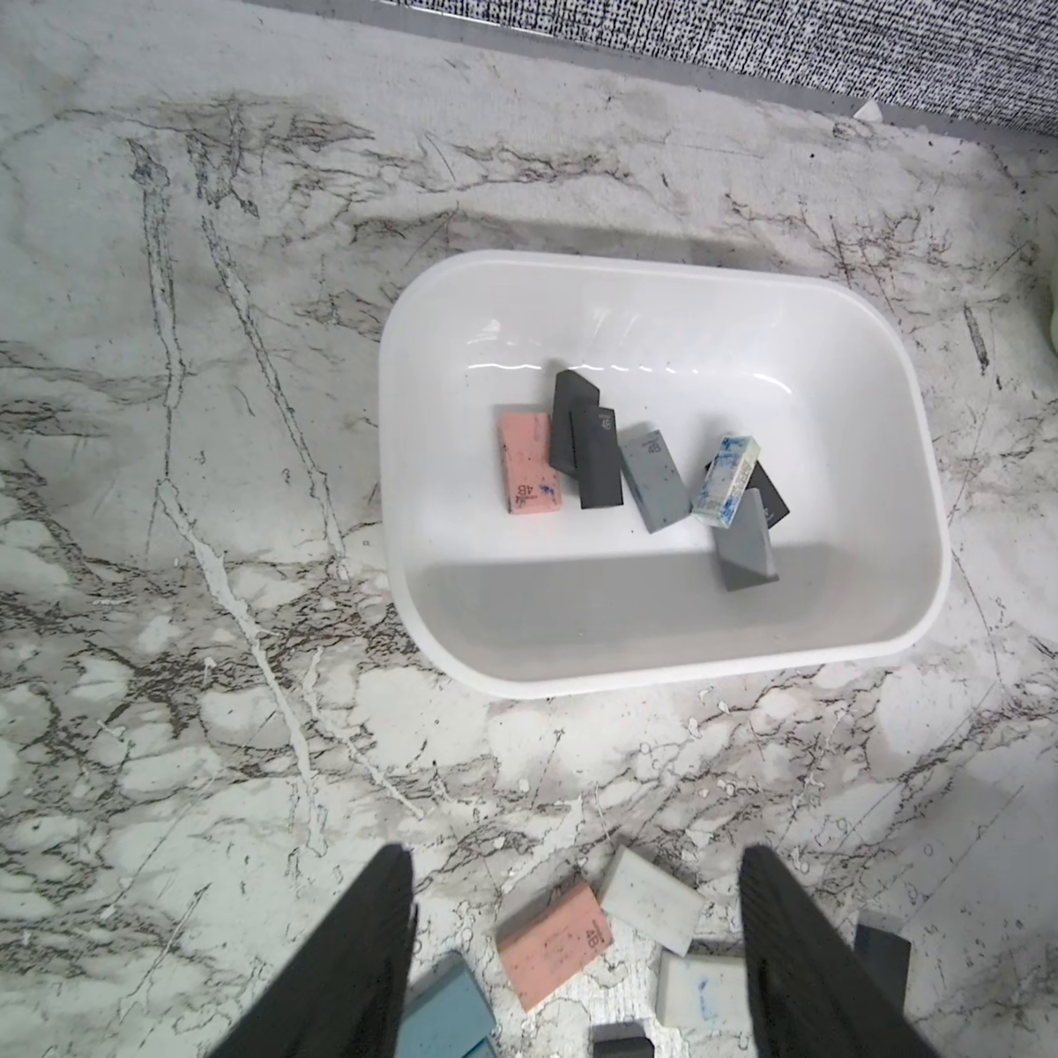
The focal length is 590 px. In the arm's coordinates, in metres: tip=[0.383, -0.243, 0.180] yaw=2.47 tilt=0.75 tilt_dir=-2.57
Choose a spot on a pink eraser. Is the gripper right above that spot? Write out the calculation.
Pink eraser: pixel (543, 957)
Going straight down, the gripper lands at: (453, 759)
Offset right in the image ≈ 0.037 m
Offset up in the image ≈ -0.070 m
Image right, in the arm's axes = (cos(yaw), sin(yaw)) = (cos(2.47), sin(2.47)) = (-0.783, 0.622)
Image up, in the arm's axes = (-sin(yaw), cos(yaw)) = (-0.622, -0.783)
Move = offset right × image right + offset up × image up = 0.037 × (-0.783, 0.622) + (-0.070) × (-0.622, -0.783) = (0.015, 0.078) m
New position = tip + move = (0.383, -0.243) + (0.015, 0.078) = (0.398, -0.165) m
Distance to move = √(0.015² + 0.078²) = 0.079 m
Lined up (within 0.02 m)? 0.079 ≥ 0.02, so no
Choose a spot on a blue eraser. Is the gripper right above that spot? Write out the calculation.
Blue eraser: pixel (450, 1019)
Going straight down, the gripper lands at: (453, 759)
Offset right in the image ≈ 0.001 m
Offset up in the image ≈ -0.087 m
Image right, in the arm's axes = (cos(yaw), sin(yaw)) = (cos(2.47), sin(2.47)) = (-0.783, 0.622)
Image up, in the arm's axes = (-sin(yaw), cos(yaw)) = (-0.622, -0.783)
Move = offset right × image right + offset up × image up = 0.001 × (-0.783, 0.622) + (-0.087) × (-0.622, -0.783) = (0.053, 0.069) m
New position = tip + move = (0.383, -0.243) + (0.053, 0.069) = (0.436, -0.174) m
Distance to move = √(0.053² + 0.069²) = 0.087 m
Lined up (within 0.02 m)? 0.087 ≥ 0.02, so no
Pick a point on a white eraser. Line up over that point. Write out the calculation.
White eraser: pixel (644, 897)
Going straight down, the gripper lands at: (453, 759)
Offset right in the image ≈ 0.081 m
Offset up in the image ≈ -0.053 m
Image right, in the arm's axes = (cos(yaw), sin(yaw)) = (cos(2.47), sin(2.47)) = (-0.783, 0.622)
Image up, in the arm's axes = (-sin(yaw), cos(yaw)) = (-0.622, -0.783)
Move = offset right × image right + offset up × image up = 0.081 × (-0.783, 0.622) + (-0.053) × (-0.622, -0.783) = (-0.030, 0.092) m
New position = tip + move = (0.383, -0.243) + (-0.030, 0.092) = (0.353, -0.151) m
Distance to move = √((-0.030)² + 0.092²) = 0.097 m
Lined up already (within 0.02 m)? 0.097 ≥ 0.02, so no
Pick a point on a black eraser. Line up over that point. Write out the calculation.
Black eraser: pixel (573, 387)
Going straight down, the gripper lands at: (453, 759)
Offset right in the image ≈ 0.047 m
Offset up in the image ≈ 0.155 m
Image right, in the arm's axes = (cos(yaw), sin(yaw)) = (cos(2.47), sin(2.47)) = (-0.783, 0.622)
Image up, in the arm's axes = (-sin(yaw), cos(yaw)) = (-0.622, -0.783)
Move = offset right × image right + offset up × image up = 0.047 × (-0.783, 0.622) + 0.155 × (-0.622, -0.783) = (-0.133, -0.092) m
New position = tip + move = (0.383, -0.243) + (-0.133, -0.092) = (0.250, -0.335) m
Distance to move = √((-0.133)² + (-0.092)²) = 0.162 m
Lined up already (within 0.02 m)? 0.162 ≥ 0.02, so no
